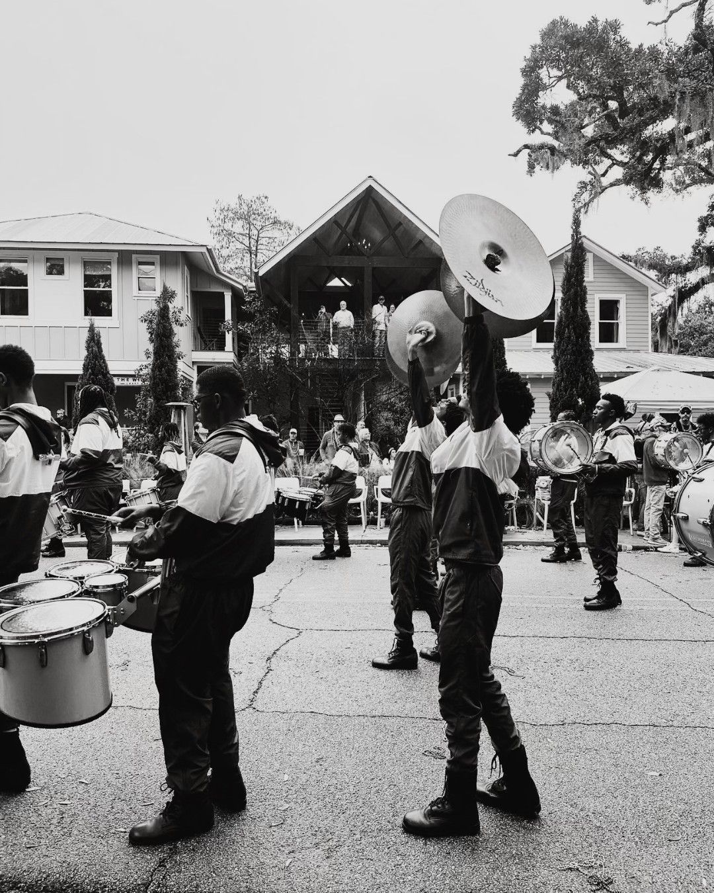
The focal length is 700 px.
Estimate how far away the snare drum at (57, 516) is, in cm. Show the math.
Opposite edges: (60, 493), (53, 537)
Physical size ≈ 37.6 cm
Size in the image = sqrt((60 - 53)^2 + (537 - 493)^2) = 45 px
Distance from the camera = focal length * physical size / size in the image = 700 * 37.6 / 45 = 584.9 cm
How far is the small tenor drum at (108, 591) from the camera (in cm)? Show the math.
Opposite edges: (83, 589), (127, 589)
Physical size ≈ 20.3 cm
Size in the image = 127 - 83 = 44 px
Distance from the camera = focal length * physical size / size in the image = 700 * 20.3 / 44 = 323.0 cm
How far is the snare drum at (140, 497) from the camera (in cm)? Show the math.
Opposite edges: (124, 500), (158, 496)
Physical size ≈ 21.1 cm
Size in the image = sqrt((158 - 124)^2 + (500 - 496)^2) = 34 px
Distance from the camera = focal length * physical size / size in the image = 700 * 21.1 / 34 = 434.4 cm
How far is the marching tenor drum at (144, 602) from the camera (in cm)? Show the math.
Opposite edges: (142, 564), (141, 632)
Physical size ≈ 31.9 cm
Size in the image = sqrt((142 - 141)^2 + (632 - 564)^2) = 68 px
Distance from the camera = focal length * physical size / size in the image = 700 * 31.9 / 68 = 328.4 cm
